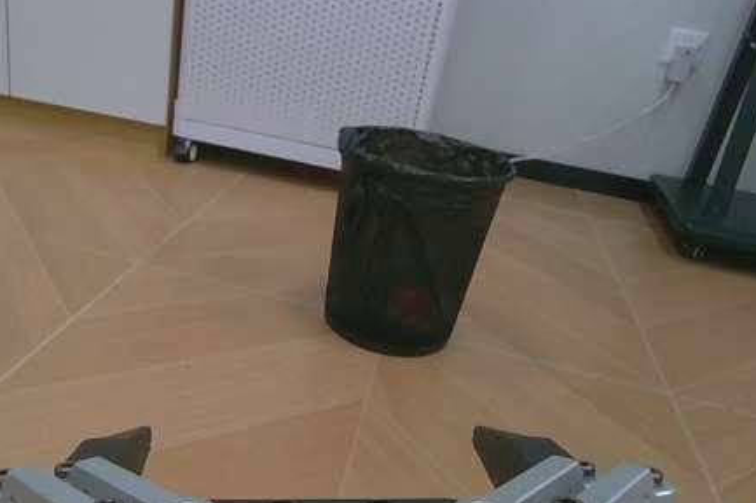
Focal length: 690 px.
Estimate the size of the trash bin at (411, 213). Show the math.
True span ≈ 32.2 cm
Edge pixels: (378, 349), (432, 134)
Span in pixels = √((432 - 378)² + (349 - 134)²) = 222 px
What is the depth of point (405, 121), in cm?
142.7
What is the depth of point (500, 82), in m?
1.819
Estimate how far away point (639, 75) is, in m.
1.721
